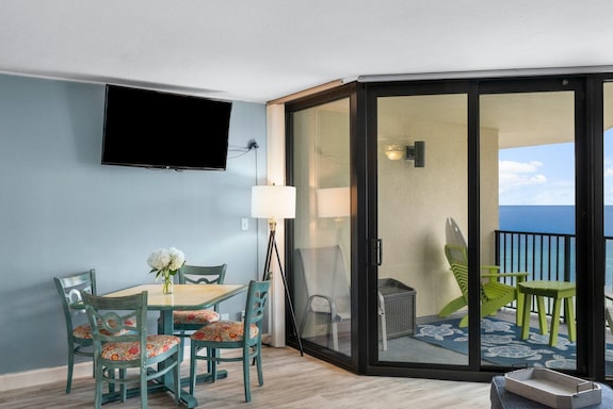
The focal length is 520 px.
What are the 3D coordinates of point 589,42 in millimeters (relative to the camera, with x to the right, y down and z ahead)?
(1710, -984, 3153)

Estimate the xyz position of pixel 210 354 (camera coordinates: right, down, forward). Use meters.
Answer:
(-0.69, 1.07, 3.75)

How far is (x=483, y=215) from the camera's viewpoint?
3969mm

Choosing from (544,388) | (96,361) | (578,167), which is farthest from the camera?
(578,167)

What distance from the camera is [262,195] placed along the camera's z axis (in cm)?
462

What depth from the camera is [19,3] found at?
8.50ft

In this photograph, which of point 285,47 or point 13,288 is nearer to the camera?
point 285,47

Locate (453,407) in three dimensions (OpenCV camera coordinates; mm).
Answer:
(974, 1344, 3443)

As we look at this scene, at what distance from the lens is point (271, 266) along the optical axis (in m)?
5.04

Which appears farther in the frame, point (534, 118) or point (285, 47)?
point (534, 118)

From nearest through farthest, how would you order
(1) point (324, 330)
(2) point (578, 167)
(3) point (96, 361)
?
(3) point (96, 361), (2) point (578, 167), (1) point (324, 330)

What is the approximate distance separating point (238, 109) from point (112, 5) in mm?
2379

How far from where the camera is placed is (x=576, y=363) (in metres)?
3.85

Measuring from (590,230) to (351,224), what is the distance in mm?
1757

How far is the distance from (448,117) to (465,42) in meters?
0.94

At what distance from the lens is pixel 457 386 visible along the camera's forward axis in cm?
386

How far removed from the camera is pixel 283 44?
323cm

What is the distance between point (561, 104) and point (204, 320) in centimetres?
319

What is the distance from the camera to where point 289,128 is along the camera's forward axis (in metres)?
5.08

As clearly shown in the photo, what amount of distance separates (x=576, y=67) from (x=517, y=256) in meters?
1.43

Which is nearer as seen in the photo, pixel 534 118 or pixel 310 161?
pixel 534 118

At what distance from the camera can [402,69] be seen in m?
3.83

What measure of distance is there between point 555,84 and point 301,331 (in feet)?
9.89
